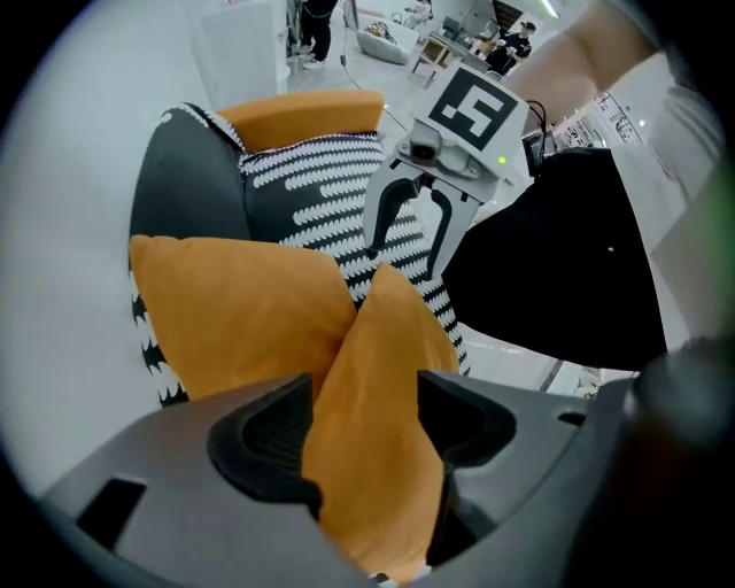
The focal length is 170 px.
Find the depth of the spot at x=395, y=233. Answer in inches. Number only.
21
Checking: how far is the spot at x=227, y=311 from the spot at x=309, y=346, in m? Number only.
0.11
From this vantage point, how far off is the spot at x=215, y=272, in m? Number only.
0.16
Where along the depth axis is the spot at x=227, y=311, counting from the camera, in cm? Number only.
15
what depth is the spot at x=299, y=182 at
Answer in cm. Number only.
47
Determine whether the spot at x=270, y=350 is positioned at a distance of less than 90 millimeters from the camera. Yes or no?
No.
